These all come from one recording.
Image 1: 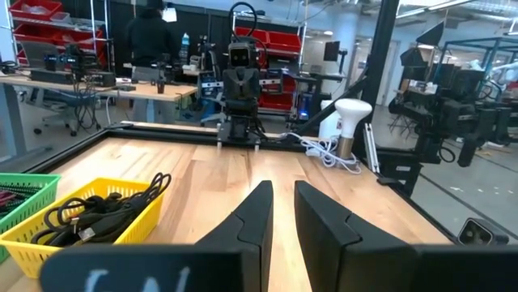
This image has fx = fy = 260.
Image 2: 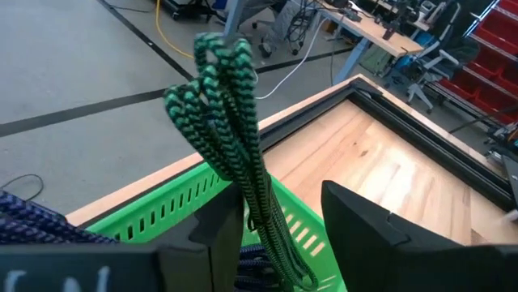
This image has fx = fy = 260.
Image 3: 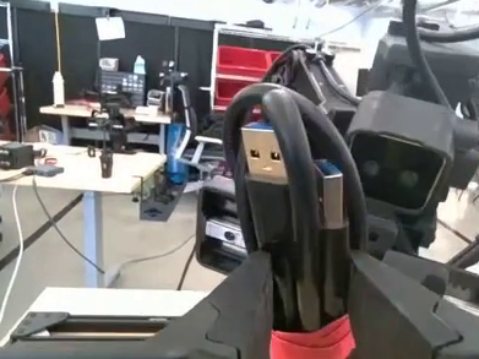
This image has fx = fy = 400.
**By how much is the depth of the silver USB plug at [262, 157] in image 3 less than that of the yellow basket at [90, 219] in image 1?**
19.8 cm

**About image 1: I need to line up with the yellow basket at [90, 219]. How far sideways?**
left 20.7 cm

